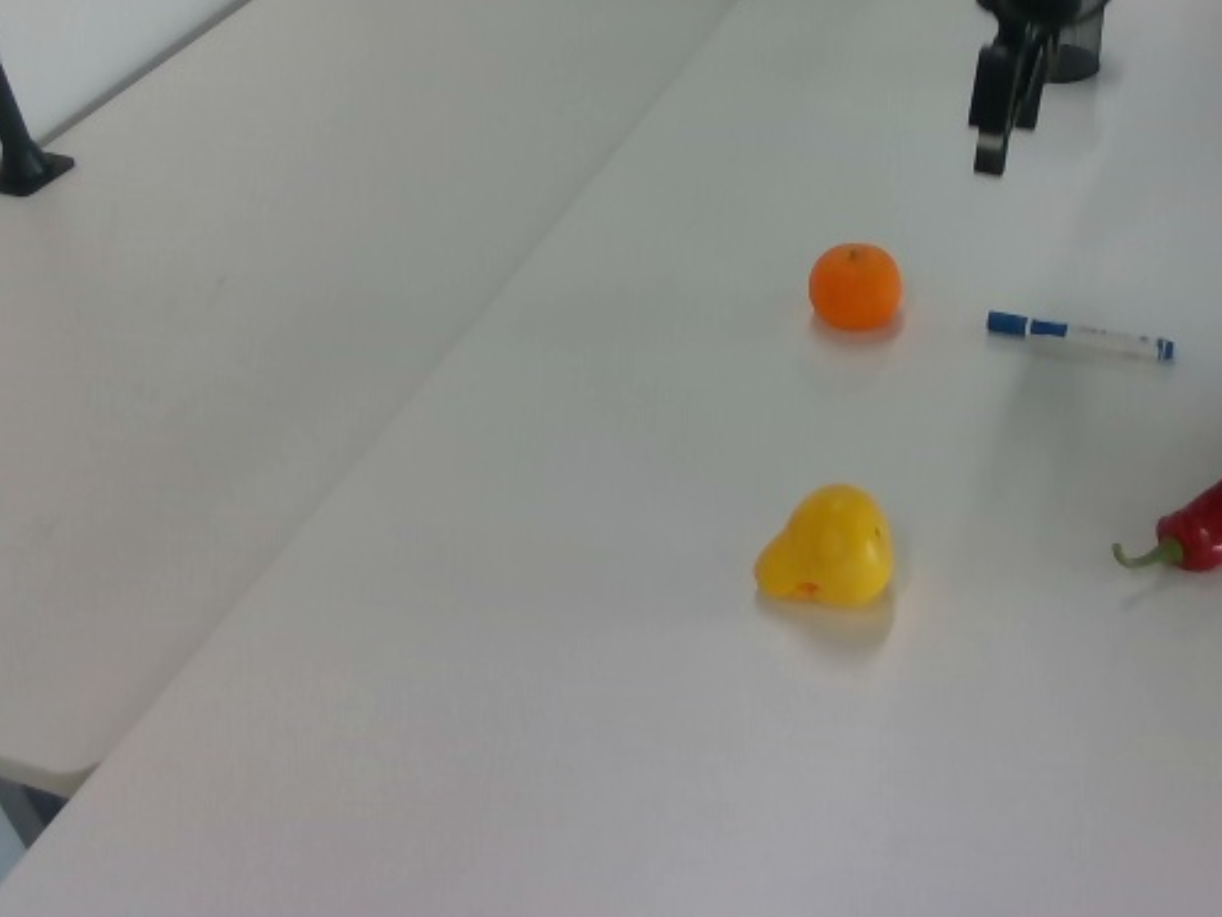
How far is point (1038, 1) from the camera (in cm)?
102.1
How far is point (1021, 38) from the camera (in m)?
1.036
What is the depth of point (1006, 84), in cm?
102.1
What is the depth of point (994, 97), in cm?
102.8
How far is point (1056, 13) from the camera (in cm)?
102.7
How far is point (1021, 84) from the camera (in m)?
1.067
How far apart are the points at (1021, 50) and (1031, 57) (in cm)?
2.1
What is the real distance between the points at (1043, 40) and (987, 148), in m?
0.090
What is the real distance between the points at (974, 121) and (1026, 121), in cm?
12.6
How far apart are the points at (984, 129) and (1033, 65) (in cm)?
6.1
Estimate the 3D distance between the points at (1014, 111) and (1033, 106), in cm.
9.7
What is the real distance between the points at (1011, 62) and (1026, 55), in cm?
3.8
